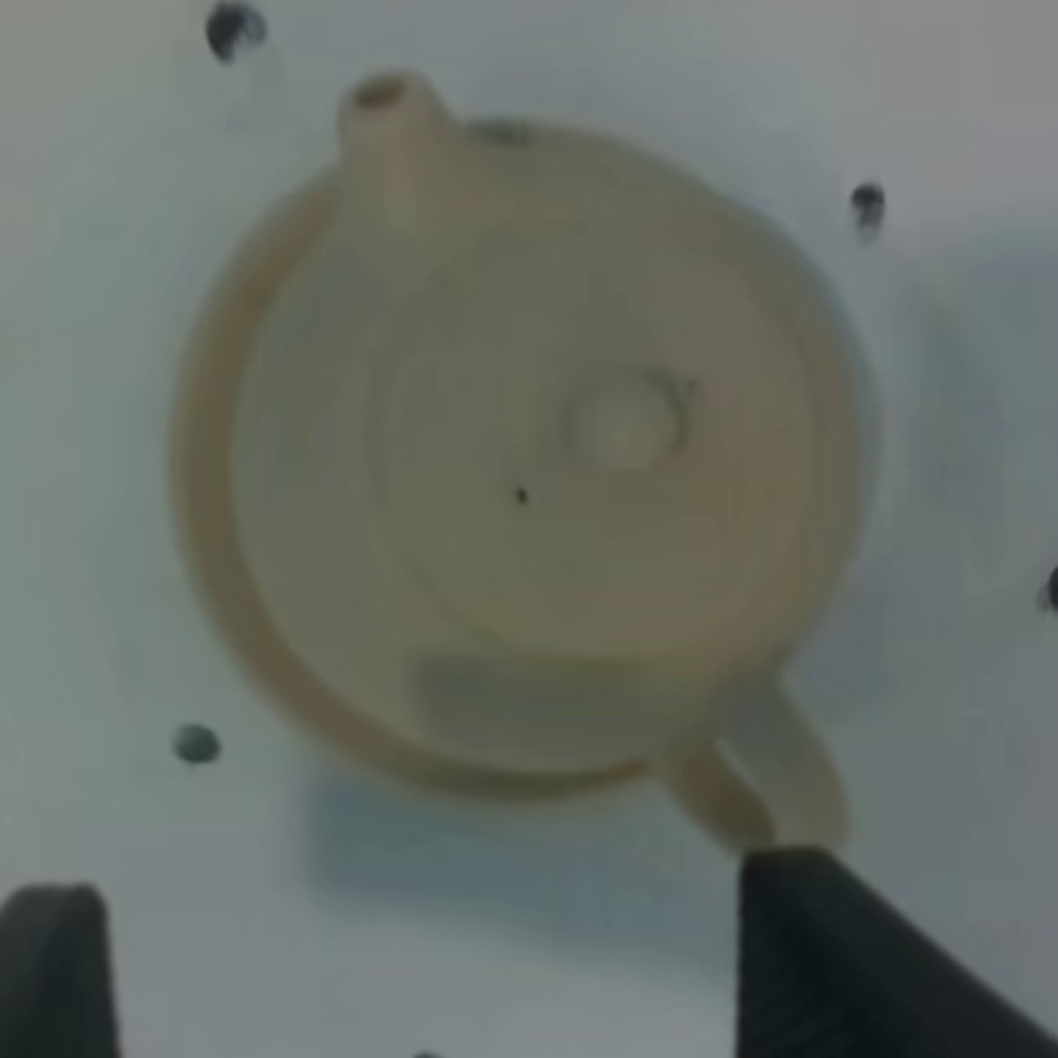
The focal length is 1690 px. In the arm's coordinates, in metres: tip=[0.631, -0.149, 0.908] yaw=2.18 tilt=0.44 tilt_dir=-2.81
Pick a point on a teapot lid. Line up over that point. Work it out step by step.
Teapot lid: pixel (538, 424)
Going straight down, the gripper lands at: (211, 729)
Gap right in the image ≈ 0.034 m
Gap up in the image ≈ 0.043 m
Image right, in the arm's axes = (cos(yaw), sin(yaw)) = (cos(2.18), sin(2.18)) = (-0.572, 0.820)
Image up, in the arm's axes = (-sin(yaw), cos(yaw)) = (-0.820, -0.572)
Move = gap right × image right + gap up × image up = 0.034 × (-0.572, 0.820) + 0.043 × (-0.820, -0.572) = (-0.055, 0.003) m
New position = tip + move = (0.631, -0.149) + (-0.055, 0.003) = (0.576, -0.146) m
Distance to move = √((-0.055)² + 0.003²) = 0.055 m
Lined up to begin with (within 0.02 m)? 0.055 ≥ 0.02, so no
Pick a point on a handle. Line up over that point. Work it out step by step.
Handle: pixel (797, 806)
Going straight down, the gripper lands at: (211, 729)
Gap right in the image ≈ 0.074 m
Gap up in the image ≈ -0.005 m
Image right, in the arm's axes = (cos(yaw), sin(yaw)) = (cos(2.18), sin(2.18)) = (-0.572, 0.820)
Image up, in the arm's axes = (-sin(yaw), cos(yaw)) = (-0.820, -0.572)
Move = gap right × image right + gap up × image up = 0.074 × (-0.572, 0.820) + (-0.005) × (-0.820, -0.572) = (-0.038, 0.064) m
New position = tip + move = (0.631, -0.149) + (-0.038, 0.064) = (0.593, -0.085) m
Distance to move = √((-0.038)² + 0.064²) = 0.074 m
Lined up to begin with (within 0.02 m)? 0.074 ≥ 0.02, so no
